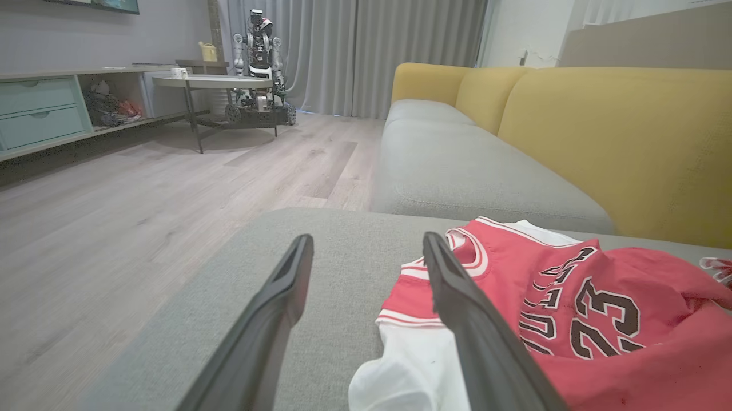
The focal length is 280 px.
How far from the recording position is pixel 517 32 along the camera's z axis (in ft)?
6.297

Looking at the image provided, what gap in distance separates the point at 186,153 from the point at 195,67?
93.0cm

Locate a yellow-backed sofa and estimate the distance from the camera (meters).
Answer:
[601,137], 0.731 meters

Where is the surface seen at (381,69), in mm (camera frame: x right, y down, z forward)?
(210, -1408, 3068)

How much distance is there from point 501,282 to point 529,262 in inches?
2.14

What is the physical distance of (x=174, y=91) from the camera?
202.8 cm

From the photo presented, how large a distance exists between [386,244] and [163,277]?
76.2 centimetres

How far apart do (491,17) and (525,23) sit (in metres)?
0.837

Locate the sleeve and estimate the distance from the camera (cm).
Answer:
(401, 371), 17.8 cm

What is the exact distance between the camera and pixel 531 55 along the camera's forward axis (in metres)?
1.714

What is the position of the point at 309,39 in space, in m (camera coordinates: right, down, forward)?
(-0.582, -1.744, 3.046)

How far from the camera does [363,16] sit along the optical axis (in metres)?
2.899

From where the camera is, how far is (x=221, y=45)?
2669mm

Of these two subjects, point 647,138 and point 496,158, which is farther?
point 496,158

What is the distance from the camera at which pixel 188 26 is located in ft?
7.828

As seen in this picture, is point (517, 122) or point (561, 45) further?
point (561, 45)

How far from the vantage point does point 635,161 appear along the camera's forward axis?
615 mm

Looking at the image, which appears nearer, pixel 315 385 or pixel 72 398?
pixel 315 385

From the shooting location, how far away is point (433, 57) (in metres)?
2.958
